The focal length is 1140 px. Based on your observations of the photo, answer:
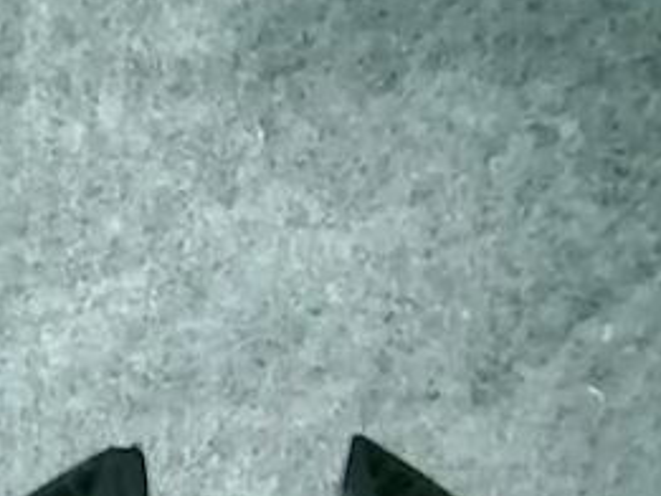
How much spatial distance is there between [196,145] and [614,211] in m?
0.070

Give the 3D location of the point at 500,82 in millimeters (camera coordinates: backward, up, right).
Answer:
(-186, 26, 27)

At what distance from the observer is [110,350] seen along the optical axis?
19.3 cm

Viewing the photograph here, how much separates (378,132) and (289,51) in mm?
19

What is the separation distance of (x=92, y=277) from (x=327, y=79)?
5.0 centimetres

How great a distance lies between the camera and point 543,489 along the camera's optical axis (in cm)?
21.1

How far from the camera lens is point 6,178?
18.2cm

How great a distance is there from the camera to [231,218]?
7.40 inches

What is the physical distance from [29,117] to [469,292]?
0.079 metres

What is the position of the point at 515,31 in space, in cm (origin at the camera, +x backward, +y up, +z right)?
(-18.4, 3.4, 2.8)

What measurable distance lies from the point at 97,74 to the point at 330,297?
53 mm

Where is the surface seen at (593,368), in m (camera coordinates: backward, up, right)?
(-0.204, -0.021, 0.045)

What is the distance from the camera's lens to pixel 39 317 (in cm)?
18.9

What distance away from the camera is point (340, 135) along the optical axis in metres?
0.186

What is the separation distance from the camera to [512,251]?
19.5 centimetres

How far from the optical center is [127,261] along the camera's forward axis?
188 mm

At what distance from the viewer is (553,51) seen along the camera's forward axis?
0.609 feet
